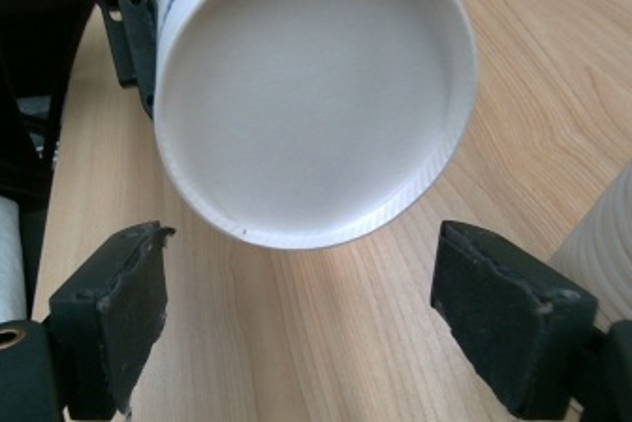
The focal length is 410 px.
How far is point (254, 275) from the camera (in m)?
0.212
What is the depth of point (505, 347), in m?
0.073
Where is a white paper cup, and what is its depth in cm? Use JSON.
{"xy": [315, 98], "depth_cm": 9.6}
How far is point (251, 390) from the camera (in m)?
0.181
